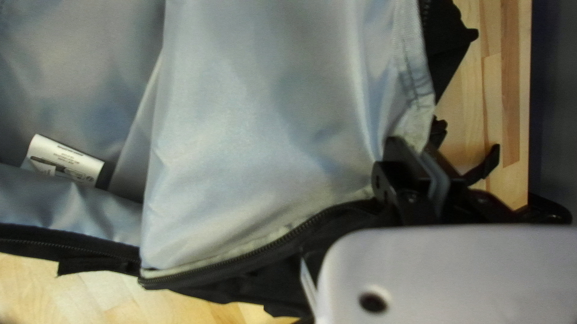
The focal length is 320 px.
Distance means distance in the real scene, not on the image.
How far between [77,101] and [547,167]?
1.826ft

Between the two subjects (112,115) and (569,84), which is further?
(569,84)

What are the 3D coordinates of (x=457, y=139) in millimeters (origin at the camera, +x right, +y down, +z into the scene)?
(202, -21, 364)

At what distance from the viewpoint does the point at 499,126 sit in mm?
378

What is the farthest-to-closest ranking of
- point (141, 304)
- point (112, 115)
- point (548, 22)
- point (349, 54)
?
1. point (548, 22)
2. point (141, 304)
3. point (112, 115)
4. point (349, 54)

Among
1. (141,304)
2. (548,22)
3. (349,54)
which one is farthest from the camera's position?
(548,22)

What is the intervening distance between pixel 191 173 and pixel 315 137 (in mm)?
59

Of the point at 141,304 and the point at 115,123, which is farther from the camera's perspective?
the point at 141,304

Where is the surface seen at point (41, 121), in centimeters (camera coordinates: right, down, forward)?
(-18.1, -2.7, 23.8)

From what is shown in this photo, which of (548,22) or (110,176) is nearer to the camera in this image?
(110,176)

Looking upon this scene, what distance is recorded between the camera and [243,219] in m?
0.15

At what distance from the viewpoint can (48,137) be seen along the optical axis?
0.794ft

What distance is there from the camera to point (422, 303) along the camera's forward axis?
0.07 meters

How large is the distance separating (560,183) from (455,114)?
219mm

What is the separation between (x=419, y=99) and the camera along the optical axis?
0.14 m

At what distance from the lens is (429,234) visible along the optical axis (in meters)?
0.09

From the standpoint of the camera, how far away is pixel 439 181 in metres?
0.13

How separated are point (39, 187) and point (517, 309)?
0.28 meters

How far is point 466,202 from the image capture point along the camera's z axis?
119 mm

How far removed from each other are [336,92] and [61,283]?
0.939 feet

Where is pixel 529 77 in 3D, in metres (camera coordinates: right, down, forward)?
(0.309, -0.100, 0.393)

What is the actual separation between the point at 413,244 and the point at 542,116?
0.46 m

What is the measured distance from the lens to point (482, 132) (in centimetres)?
37.3
